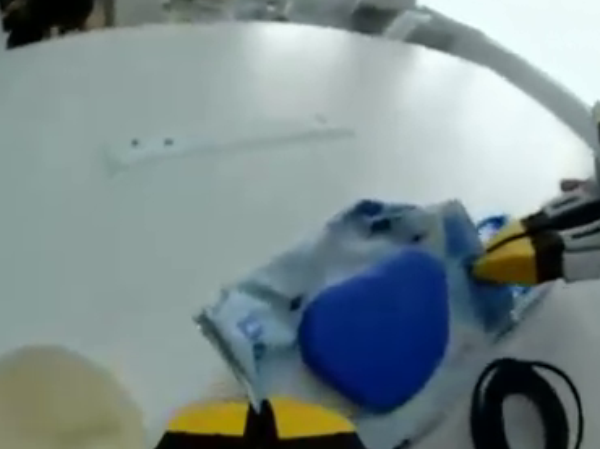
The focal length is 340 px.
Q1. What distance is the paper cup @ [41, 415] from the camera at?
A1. About 70 mm.

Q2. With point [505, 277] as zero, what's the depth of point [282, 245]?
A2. About 50 mm.

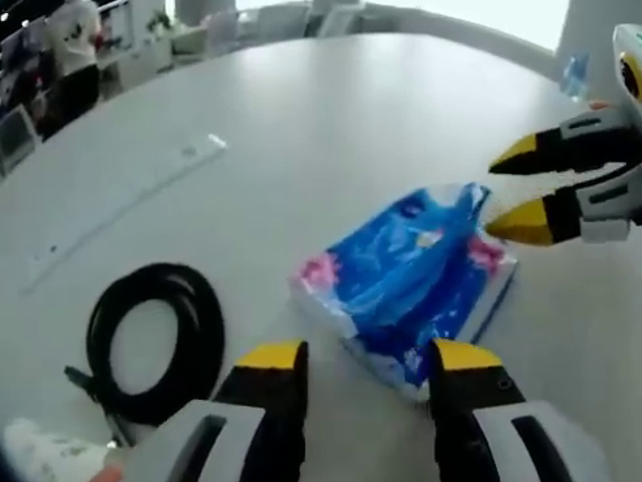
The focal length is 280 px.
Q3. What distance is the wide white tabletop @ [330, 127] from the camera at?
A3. About 313 mm.

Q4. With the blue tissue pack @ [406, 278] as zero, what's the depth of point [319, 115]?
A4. About 207 mm.

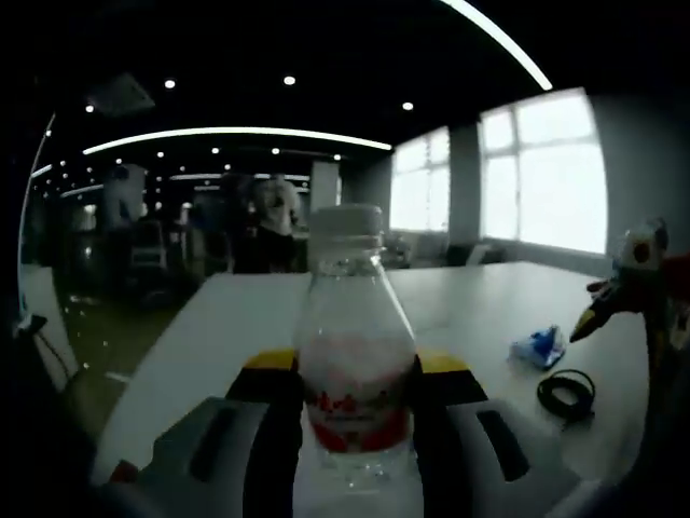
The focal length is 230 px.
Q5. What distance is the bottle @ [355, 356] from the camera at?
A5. About 81 mm.

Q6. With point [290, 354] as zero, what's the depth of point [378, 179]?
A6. About 5105 mm.

